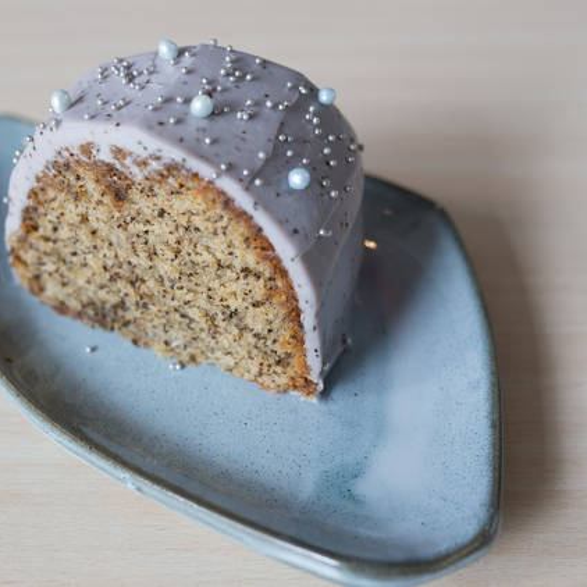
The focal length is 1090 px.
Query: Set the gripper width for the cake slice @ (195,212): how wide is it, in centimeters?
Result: 8.5 cm
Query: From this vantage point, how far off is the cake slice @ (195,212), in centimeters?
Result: 25.8 cm
